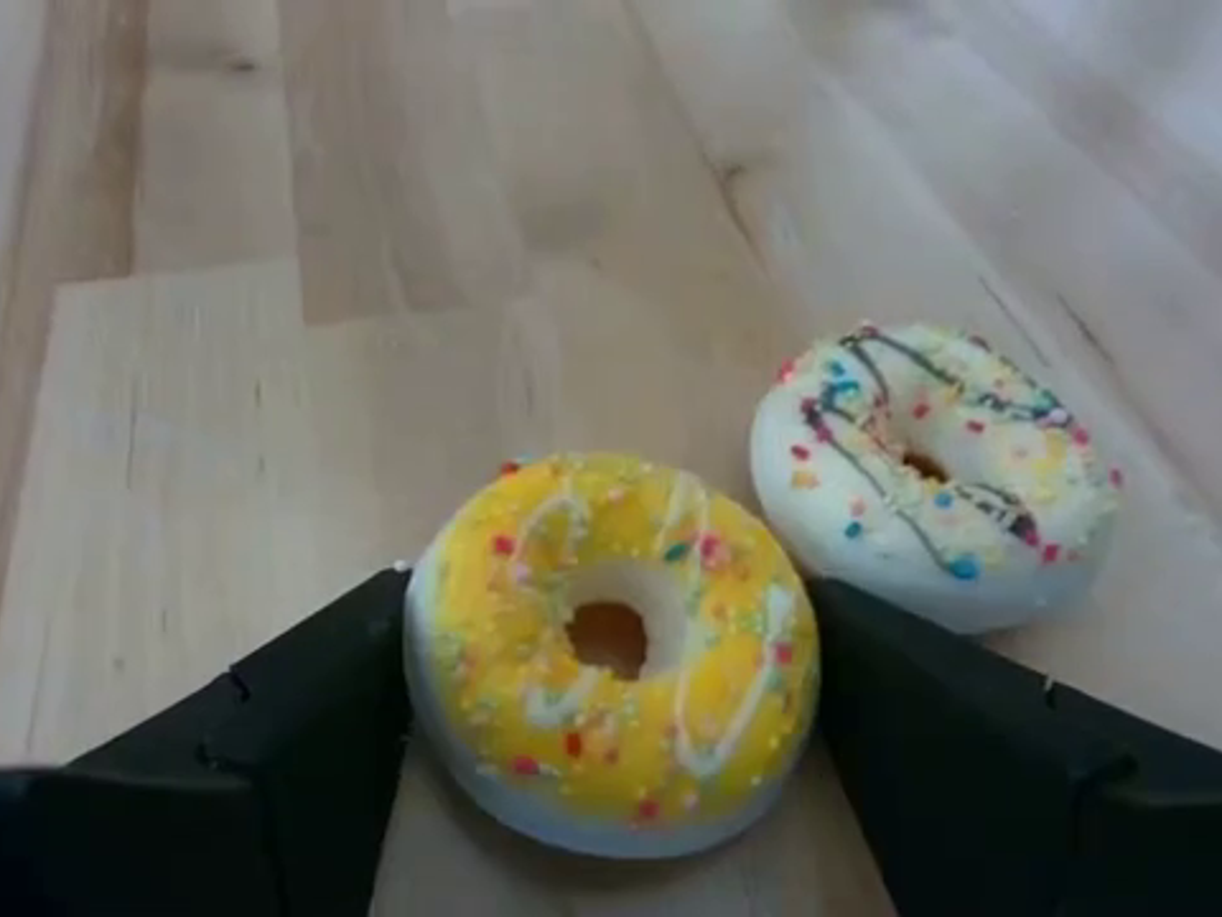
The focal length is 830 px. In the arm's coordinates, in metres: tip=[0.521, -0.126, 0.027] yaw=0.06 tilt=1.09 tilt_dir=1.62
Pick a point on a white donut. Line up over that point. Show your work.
White donut: at (935, 472)
Spot straight below the gripper: (621, 609)
Offset right in the image ≈ 0.043 m
Offset up in the image ≈ 0.015 m
Image right, in the arm's axes = (cos(yaw), sin(yaw)) = (cos(0.06), sin(0.06)) = (0.998, 0.060)
Image up, in the arm's axes = (-sin(yaw), cos(yaw)) = (-0.060, 0.998)
Move = offset right × image right + offset up × image up = 0.043 × (0.998, 0.060) + 0.015 × (-0.060, 0.998) = (0.042, 0.018) m
New position = tip + move = (0.521, -0.126) + (0.042, 0.018) = (0.563, -0.108) m
Length of the move = √(0.042² + 0.018²) = 0.046 m
Already lined up (within 0.02 m)? 0.046 ≥ 0.02, so no
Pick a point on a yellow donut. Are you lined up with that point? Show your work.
Yellow donut: at (609, 643)
Spot straight below the gripper: (621, 609)
Offset right in the image ≈ -0.002 m
Offset up in the image ≈ -0.008 m
Image right, in the arm's axes = (cos(yaw), sin(yaw)) = (cos(0.06), sin(0.06)) = (0.998, 0.060)
Image up, in the arm's axes = (-sin(yaw), cos(yaw)) = (-0.060, 0.998)
Move = offset right × image right + offset up × image up = -0.002 × (0.998, 0.060) + (-0.008) × (-0.060, 0.998) = (-0.002, -0.008) m
New position = tip + move = (0.521, -0.126) + (-0.002, -0.008) = (0.519, -0.134) m
Length of the move = √((-0.002)² + (-0.008)²) = 0.008 m
Lined up (within 0.02 m)? 0.008 < 0.02, so yes
